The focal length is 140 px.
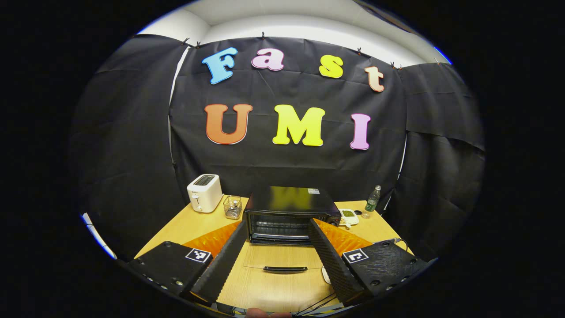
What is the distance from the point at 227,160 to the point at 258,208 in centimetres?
54.5

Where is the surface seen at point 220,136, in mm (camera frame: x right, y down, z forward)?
(-385, -187, 817)

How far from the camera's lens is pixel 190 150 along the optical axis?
76.8 cm

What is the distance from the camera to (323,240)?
0.319 feet

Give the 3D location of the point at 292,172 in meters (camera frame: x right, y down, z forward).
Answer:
(0.068, 0.079, 0.917)

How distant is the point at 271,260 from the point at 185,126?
0.945 meters

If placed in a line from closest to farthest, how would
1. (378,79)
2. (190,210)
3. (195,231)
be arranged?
1. (195,231)
2. (190,210)
3. (378,79)

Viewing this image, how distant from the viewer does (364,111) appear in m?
0.821

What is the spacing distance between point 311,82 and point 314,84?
2.3 cm

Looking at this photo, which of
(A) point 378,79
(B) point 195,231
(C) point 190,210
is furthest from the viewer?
(A) point 378,79

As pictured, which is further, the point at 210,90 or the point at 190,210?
the point at 210,90

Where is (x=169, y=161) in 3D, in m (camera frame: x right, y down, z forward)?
(-0.738, -0.007, 0.712)

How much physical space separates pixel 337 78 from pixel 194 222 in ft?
4.247

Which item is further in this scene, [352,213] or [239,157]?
[239,157]

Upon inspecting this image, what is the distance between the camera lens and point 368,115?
2.682 ft

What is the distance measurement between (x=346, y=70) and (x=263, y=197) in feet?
3.624

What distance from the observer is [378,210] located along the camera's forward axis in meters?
0.947

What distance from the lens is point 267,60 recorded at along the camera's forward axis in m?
0.717

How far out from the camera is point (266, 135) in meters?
0.870

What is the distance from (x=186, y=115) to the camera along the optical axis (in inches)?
28.15

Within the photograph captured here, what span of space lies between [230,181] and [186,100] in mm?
706

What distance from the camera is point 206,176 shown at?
69.0 cm

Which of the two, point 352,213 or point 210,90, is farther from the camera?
point 210,90
